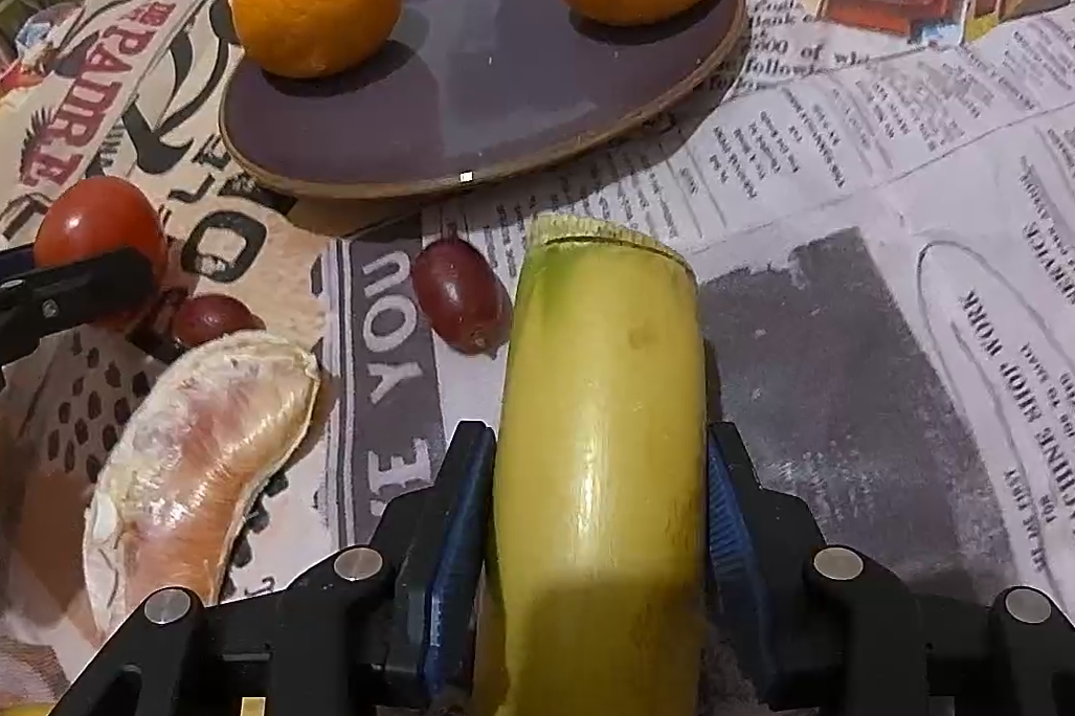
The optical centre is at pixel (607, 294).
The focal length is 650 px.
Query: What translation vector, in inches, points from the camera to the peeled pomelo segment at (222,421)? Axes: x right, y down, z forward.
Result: (-3.6, 1.3, 5.5)
